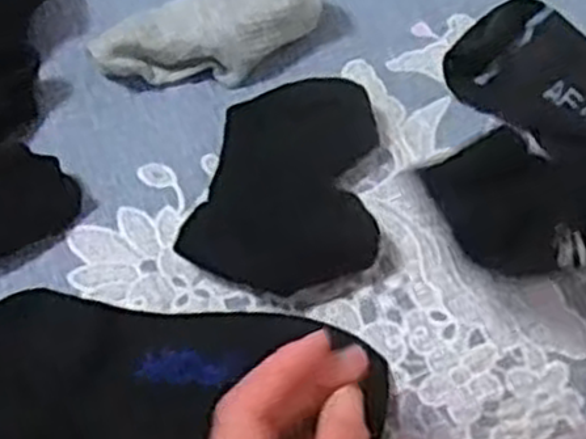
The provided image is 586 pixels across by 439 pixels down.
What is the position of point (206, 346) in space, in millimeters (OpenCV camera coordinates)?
(-39, 57, 443)

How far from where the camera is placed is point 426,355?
0.45 meters

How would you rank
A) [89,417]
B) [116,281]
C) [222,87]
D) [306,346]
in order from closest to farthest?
[306,346] < [89,417] < [116,281] < [222,87]

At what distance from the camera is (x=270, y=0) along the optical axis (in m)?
0.50

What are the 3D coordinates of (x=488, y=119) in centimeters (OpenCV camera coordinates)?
(10.2, -5.2, 49.8)

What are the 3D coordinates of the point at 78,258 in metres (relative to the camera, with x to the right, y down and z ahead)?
(-0.103, 0.019, 0.469)

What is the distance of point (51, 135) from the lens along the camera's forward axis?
0.50 m

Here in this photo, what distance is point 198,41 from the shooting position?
50.3 centimetres

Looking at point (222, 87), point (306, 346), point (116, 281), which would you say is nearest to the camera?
point (306, 346)

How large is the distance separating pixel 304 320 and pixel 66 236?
0.13 m

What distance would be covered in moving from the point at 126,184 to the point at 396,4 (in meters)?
0.19

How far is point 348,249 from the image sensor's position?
466mm

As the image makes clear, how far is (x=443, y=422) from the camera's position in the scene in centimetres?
44.0

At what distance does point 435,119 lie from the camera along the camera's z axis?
1.679ft

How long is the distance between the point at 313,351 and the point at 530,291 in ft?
0.48

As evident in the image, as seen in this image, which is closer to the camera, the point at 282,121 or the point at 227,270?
the point at 227,270

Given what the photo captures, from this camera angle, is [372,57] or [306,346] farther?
[372,57]

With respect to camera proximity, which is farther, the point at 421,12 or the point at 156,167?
the point at 421,12

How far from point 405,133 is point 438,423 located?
0.15 metres

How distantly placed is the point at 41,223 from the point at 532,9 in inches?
11.27

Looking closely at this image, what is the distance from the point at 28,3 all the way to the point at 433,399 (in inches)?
12.18

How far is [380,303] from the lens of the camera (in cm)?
45.6

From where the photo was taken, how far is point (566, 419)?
450 millimetres
